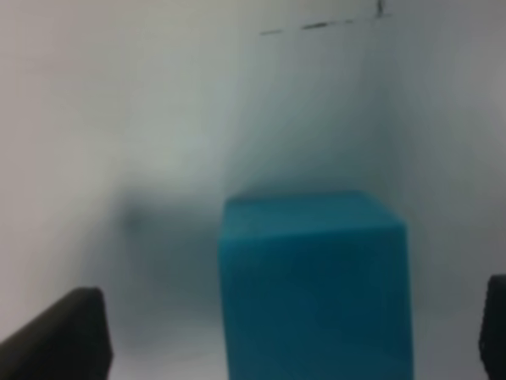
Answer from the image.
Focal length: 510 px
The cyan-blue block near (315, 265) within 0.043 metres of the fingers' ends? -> Yes.
